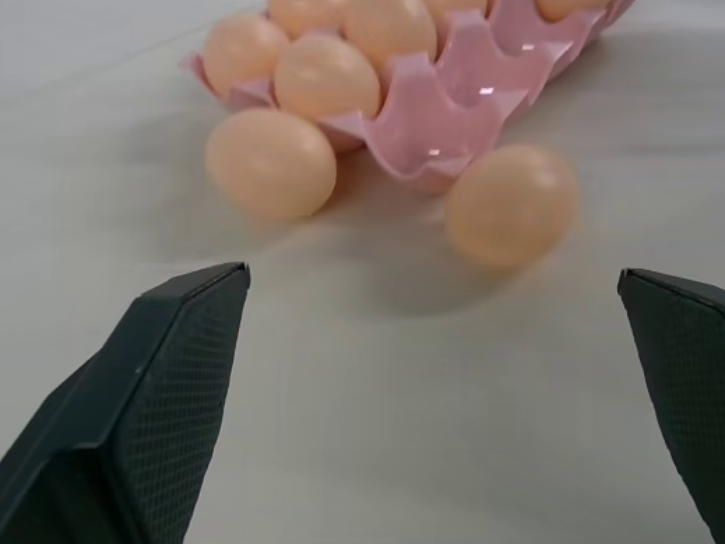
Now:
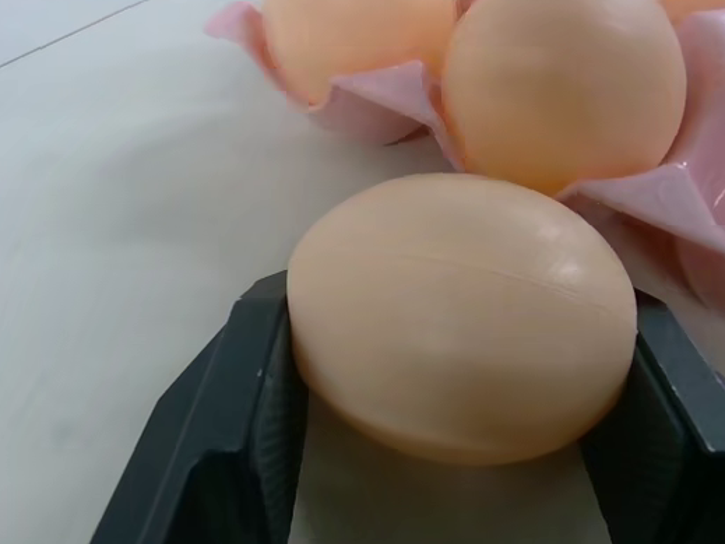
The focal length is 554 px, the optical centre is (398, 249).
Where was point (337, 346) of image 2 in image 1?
[239, 169]
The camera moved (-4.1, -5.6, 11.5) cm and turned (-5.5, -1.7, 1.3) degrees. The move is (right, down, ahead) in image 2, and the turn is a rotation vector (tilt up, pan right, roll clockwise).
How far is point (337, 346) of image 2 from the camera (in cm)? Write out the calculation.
In image 1: (239, 169)
Lens distortion: small
Without the rotation = (239, 169) rotated by (5.5, 1.7, -1.3) degrees = (252, 118)
Shift in y = 118 − 346 = -228 px
Pixels from centre = 118 − 249 = -131 px
Depth = (focal length × move down − pixels from centre × move ahead) ÷ shift = (554 × (-5.6) − (-131) × 11.5) ÷ (-228) = (-3102.4 − (-1506.5)) ÷ (-228) = -1595.9 ÷ (-228) = 7.0 cm
